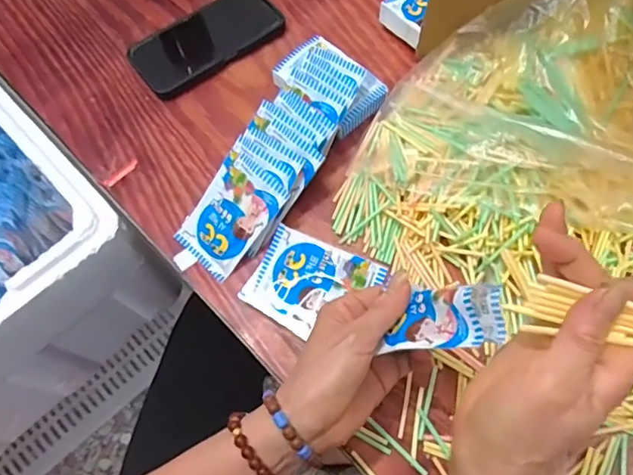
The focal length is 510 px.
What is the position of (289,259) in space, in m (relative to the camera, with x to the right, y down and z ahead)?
(-0.023, 0.019, 0.461)

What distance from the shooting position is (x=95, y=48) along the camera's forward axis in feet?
2.004

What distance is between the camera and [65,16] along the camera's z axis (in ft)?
2.076

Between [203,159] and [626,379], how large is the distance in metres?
0.425

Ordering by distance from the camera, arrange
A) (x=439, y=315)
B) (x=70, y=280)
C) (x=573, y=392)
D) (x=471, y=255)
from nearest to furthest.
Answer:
(x=573, y=392), (x=439, y=315), (x=471, y=255), (x=70, y=280)

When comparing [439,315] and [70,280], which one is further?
[70,280]

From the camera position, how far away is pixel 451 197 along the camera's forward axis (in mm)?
465

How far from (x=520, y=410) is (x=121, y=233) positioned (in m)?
0.407

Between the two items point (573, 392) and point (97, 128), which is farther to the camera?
point (97, 128)

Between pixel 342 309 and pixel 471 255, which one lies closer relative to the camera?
pixel 342 309

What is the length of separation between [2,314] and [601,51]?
22.92 inches

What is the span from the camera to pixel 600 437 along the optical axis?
0.393m

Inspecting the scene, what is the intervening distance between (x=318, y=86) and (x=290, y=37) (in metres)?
0.128

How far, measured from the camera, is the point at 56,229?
54.3cm

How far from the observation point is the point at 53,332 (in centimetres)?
54.3

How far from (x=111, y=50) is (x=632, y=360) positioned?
1.969 ft

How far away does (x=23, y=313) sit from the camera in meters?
0.486

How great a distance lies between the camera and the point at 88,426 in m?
1.050

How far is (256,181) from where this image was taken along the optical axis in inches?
18.58

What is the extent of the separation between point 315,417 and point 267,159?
248mm

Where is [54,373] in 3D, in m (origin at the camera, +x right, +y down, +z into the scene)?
(-0.289, 0.151, 0.596)

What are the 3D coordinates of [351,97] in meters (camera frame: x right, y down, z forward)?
(0.034, -0.134, 0.494)

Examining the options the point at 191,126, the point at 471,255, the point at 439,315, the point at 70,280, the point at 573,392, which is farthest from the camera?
the point at 191,126
